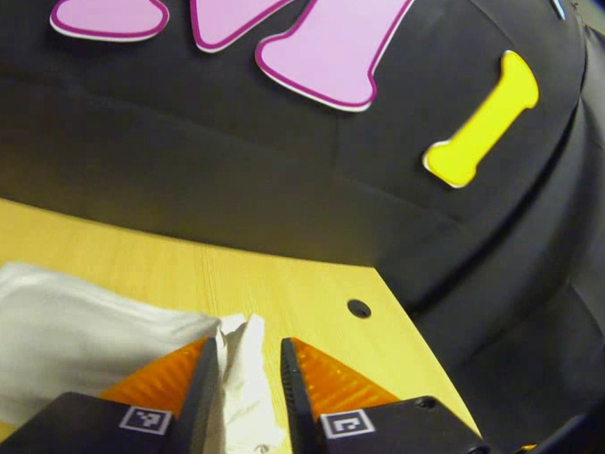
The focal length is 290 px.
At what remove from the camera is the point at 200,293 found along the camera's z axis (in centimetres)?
34.0

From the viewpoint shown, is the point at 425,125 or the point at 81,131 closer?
the point at 81,131

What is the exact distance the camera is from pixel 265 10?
17.7 cm

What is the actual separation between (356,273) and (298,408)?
1.504 ft

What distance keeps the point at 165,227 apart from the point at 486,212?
1.911ft

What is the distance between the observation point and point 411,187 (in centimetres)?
39.5

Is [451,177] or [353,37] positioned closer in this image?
[353,37]

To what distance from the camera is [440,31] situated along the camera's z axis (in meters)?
0.220

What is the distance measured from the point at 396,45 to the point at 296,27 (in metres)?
0.110

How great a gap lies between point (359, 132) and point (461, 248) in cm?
42.6

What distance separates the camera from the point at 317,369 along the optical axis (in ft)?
0.344

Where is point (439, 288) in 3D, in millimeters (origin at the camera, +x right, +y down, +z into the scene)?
(324, 163, 598)

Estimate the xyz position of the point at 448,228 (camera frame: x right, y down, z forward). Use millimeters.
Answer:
(283, 7, 499)

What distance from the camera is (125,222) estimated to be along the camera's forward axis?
342 millimetres

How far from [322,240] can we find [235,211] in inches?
6.10

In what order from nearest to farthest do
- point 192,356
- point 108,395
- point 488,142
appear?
1. point 108,395
2. point 192,356
3. point 488,142

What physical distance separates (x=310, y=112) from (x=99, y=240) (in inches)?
13.21

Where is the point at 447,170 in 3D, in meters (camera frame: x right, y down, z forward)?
(0.222, -0.090, 0.383)

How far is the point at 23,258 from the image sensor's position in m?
0.231

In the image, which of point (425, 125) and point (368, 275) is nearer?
point (425, 125)

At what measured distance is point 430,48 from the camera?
23.7 cm

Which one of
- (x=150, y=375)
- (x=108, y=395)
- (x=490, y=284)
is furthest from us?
(x=490, y=284)

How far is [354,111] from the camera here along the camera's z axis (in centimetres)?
28.3
